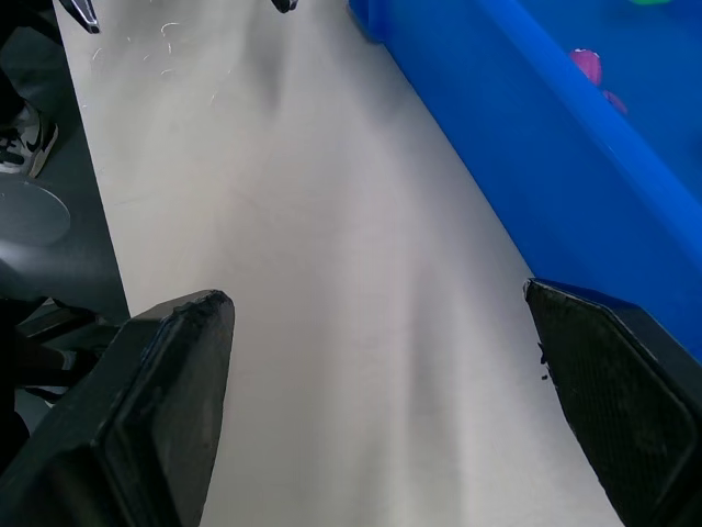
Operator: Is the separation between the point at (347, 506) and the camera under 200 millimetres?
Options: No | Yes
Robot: Yes
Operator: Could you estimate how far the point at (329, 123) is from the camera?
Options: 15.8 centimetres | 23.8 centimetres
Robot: 23.8 centimetres
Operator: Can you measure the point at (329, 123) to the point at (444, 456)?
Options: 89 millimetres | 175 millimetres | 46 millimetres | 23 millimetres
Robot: 175 millimetres
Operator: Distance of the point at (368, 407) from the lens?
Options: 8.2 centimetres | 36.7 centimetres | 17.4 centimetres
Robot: 17.4 centimetres
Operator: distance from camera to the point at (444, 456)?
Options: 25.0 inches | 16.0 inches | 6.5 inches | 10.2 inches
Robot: 6.5 inches
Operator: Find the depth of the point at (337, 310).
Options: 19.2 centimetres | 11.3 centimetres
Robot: 19.2 centimetres
